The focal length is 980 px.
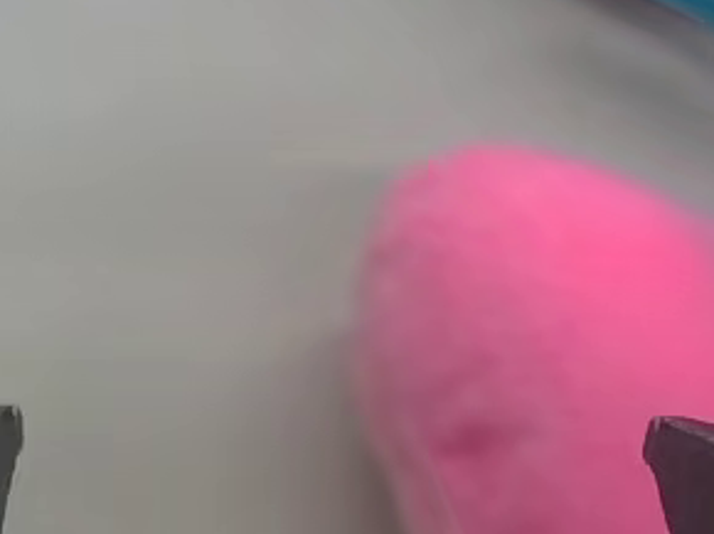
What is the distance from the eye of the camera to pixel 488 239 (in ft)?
0.459

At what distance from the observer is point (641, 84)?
224mm

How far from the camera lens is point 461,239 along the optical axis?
0.141m

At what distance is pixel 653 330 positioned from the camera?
13.3 cm

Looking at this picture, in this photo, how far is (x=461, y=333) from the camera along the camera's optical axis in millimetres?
134

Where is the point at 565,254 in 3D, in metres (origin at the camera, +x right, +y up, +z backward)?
(0.028, 0.001, -0.138)

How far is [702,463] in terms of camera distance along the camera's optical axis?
92 millimetres

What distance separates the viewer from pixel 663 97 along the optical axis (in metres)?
0.222

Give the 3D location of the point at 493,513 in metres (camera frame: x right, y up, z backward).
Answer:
(0.018, -0.032, -0.126)

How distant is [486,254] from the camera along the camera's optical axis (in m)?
0.139

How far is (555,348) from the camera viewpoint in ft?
0.424

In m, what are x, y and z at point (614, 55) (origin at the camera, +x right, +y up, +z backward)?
(0.056, 0.046, -0.228)
